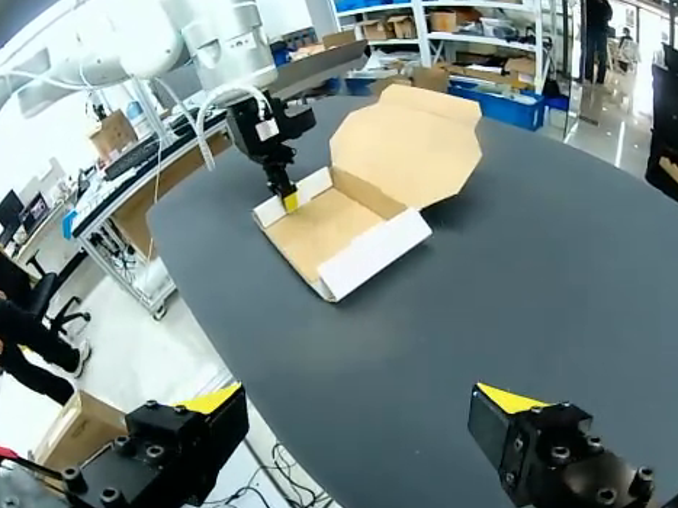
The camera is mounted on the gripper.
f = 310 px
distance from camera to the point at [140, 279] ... 149.2 cm
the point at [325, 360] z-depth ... 29.3 cm
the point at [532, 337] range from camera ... 24.9 cm
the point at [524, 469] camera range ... 5.5 cm
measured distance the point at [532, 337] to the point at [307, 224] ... 33.8 cm
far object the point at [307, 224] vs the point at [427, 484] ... the point at [307, 224]
